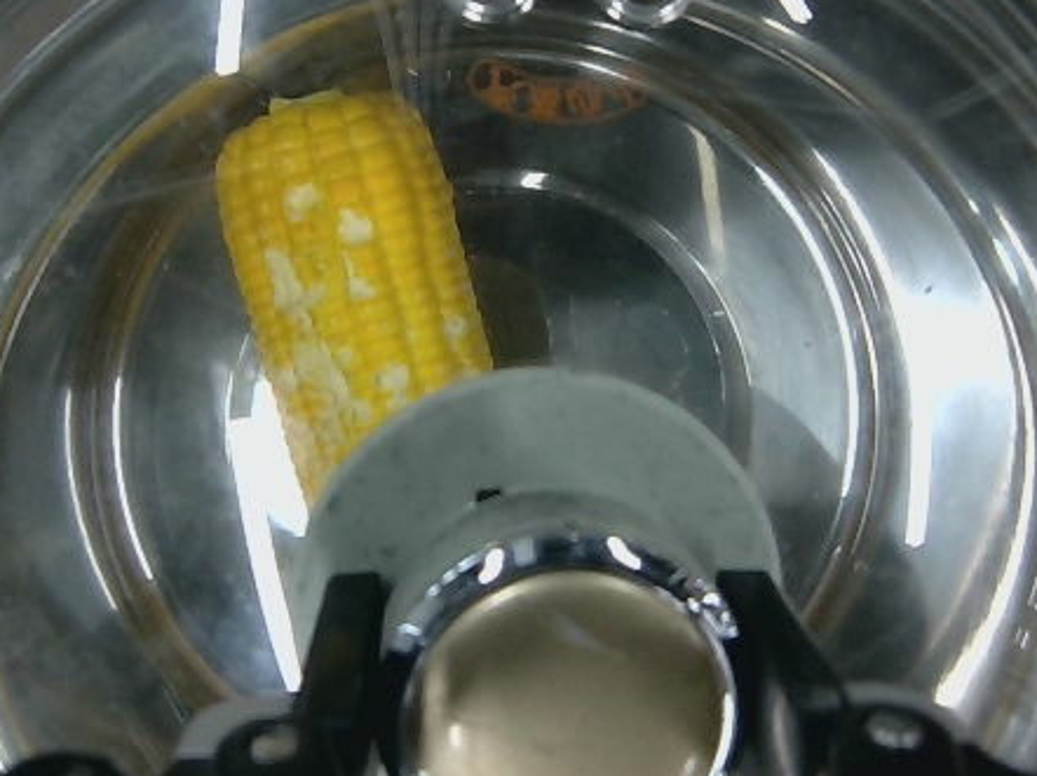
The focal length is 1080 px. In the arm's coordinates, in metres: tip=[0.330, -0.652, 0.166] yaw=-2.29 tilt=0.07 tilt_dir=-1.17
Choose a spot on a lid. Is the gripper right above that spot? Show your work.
Lid: pixel (787, 167)
Where the gripper would land: (549, 639)
Gap right in the picture ≈ 0.067 m
Gap up in the picture ≈ 0.072 m
Picture right, in the arm's axes = (cos(yaw), sin(yaw)) = (cos(-2.29), sin(-2.29)) = (-0.659, -0.752)
Picture up, in the arm's axes = (-sin(yaw), cos(yaw)) = (0.752, -0.659)
Move = gap right × picture right + gap up × picture up = 0.067 × (-0.659, -0.752) + 0.072 × (0.752, -0.659) = (0.010, -0.098) m
New position = tip + move = (0.330, -0.652) + (0.010, -0.098) = (0.340, -0.750) m
Length of the move = √(0.010² + (-0.098)²) = 0.099 m
Lined up (within 0.02 m)? 0.099 ≥ 0.02, so no
